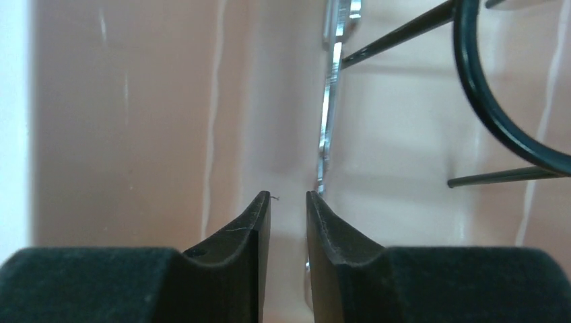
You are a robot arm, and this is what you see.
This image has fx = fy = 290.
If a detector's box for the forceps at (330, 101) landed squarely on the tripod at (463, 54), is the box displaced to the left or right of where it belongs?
Right.
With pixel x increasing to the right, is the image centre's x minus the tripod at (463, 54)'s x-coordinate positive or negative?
Negative.
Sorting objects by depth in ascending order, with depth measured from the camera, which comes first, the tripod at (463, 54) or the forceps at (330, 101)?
The tripod.
